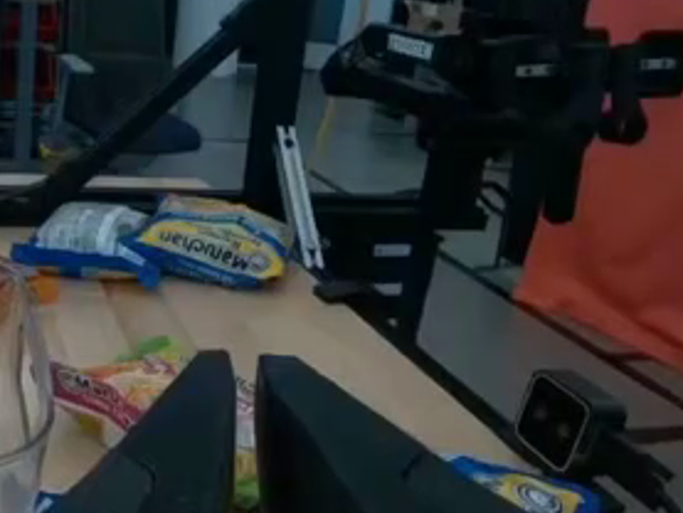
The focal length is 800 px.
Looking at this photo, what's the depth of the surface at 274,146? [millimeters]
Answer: 813 millimeters.
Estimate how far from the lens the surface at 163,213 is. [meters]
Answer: The depth is 0.70 meters.
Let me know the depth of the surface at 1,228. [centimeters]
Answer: About 70 centimeters.
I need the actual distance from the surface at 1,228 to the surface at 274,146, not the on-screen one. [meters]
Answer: Estimated: 0.28 meters.
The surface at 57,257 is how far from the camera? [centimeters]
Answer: Somewhere near 61 centimeters.
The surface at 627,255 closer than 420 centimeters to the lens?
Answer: yep
